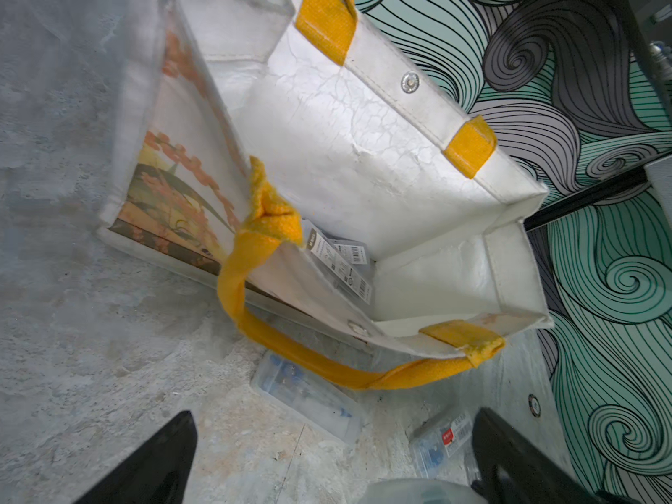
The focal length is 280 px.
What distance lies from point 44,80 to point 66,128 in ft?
0.158

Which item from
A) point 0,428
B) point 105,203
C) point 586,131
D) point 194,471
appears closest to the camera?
point 0,428

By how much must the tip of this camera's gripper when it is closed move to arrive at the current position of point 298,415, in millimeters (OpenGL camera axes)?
(-38, -102, -188)

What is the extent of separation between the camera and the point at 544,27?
439 mm

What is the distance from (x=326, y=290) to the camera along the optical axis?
0.418ft

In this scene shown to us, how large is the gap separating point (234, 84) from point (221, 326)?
0.666 ft

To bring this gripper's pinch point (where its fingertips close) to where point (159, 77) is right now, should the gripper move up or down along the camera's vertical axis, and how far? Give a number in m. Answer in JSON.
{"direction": "up", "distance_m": 0.121}

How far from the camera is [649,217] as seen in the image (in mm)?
628

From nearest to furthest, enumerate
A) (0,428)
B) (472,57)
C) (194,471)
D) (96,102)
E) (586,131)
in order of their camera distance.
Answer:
(0,428) < (194,471) < (96,102) < (472,57) < (586,131)

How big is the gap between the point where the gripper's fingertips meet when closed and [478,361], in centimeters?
10.6

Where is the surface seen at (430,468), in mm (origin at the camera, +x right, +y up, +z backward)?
(118, -256, -350)

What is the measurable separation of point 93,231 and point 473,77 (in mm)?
588

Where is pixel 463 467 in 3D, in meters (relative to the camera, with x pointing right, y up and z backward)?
(0.181, -0.288, -0.397)

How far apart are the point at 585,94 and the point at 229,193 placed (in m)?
0.679

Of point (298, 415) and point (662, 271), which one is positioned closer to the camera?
point (298, 415)

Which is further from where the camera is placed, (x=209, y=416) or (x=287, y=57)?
(x=209, y=416)

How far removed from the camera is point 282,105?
22.0 cm

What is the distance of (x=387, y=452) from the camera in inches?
13.24

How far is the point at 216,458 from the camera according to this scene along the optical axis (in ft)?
0.778

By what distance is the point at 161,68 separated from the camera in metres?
0.117

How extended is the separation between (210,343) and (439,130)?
0.884ft

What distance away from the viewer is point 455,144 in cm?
23.8

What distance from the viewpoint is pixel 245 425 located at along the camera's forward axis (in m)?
0.258

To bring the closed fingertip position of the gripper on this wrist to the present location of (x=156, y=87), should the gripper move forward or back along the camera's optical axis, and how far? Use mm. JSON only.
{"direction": "forward", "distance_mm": 31}

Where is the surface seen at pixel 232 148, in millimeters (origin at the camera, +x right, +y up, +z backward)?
(-41, 38, -112)

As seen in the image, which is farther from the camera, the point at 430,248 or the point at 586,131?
the point at 586,131

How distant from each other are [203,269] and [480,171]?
274 millimetres
